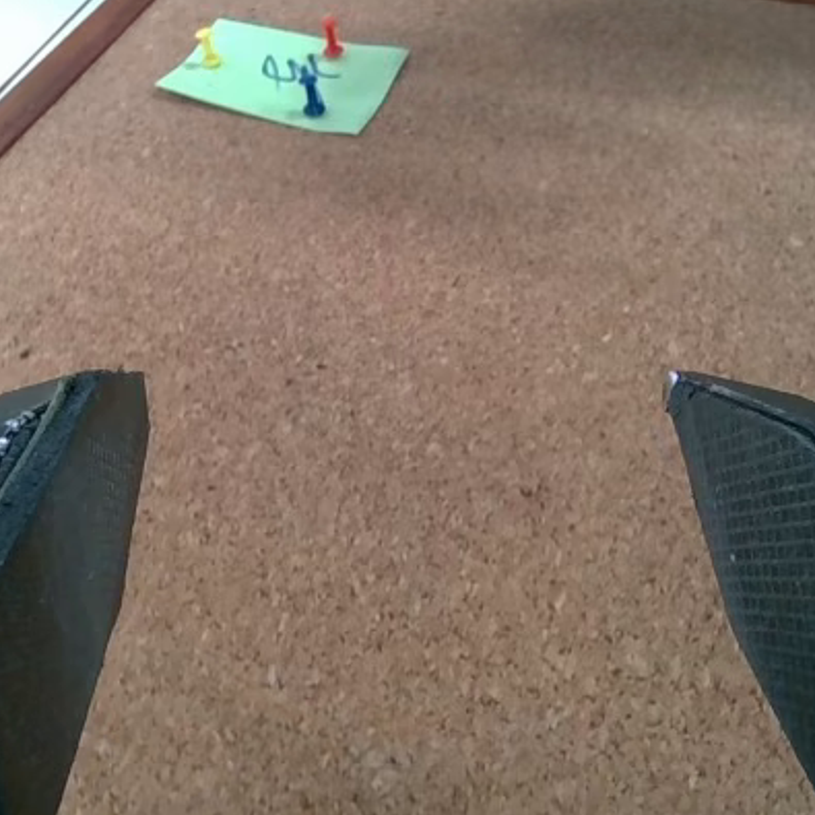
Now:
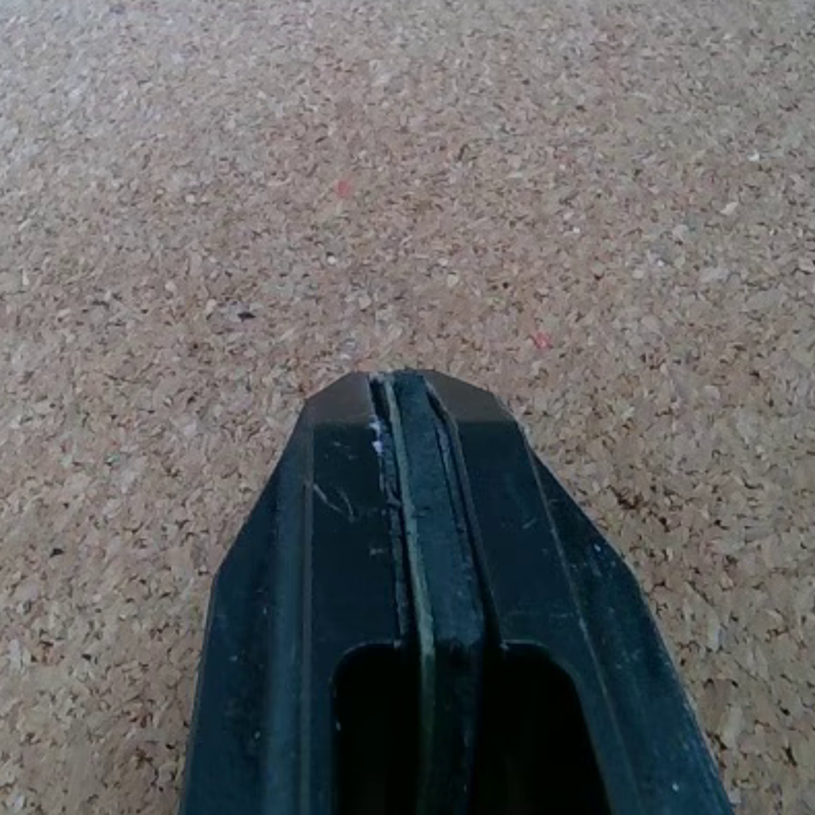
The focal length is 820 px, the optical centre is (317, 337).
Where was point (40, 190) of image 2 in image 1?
[186, 268]
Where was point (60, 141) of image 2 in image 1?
[198, 235]
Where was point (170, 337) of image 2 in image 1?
[274, 374]
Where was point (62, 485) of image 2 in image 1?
[212, 452]
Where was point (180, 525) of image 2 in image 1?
[281, 480]
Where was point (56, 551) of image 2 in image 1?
[210, 488]
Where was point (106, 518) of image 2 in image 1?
[239, 473]
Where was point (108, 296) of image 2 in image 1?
[235, 343]
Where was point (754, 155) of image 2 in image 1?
[626, 307]
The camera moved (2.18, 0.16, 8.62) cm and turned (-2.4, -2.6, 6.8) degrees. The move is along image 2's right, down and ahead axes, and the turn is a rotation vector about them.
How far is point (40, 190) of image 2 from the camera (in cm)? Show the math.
In image 1: (186, 268)
Lens distortion: small
Without the rotation = (186, 268) rotated by (2.4, 2.6, -6.8) degrees = (214, 248)
Shift in x = 214 − 40 = 174 px
Pixels from centre = 214 − 317 = -103 px
Depth = (focal length × move right − pixels from centre × move ahead) ÷ shift = (820 × 2.18 − (-103) × 8.62) ÷ 174 = (1787.6 − (-887.86)) ÷ 174 = 2675.46 ÷ 174 = 15.4 cm
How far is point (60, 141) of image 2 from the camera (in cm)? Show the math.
In image 1: (198, 235)
Lens distortion: small
Without the rotation = (198, 235) rotated by (2.4, 2.6, -6.8) degrees = (222, 213)
Shift in x = 222 − 60 = 162 px
Pixels from centre = 222 − 317 = -95 px
Depth = (focal length × move right − pixels from centre × move ahead) ÷ shift = (820 × 2.18 − (-95) × 8.62) ÷ 162 = (1787.6 − (-818.9)) ÷ 162 = 2606.5 ÷ 162 = 16.1 cm
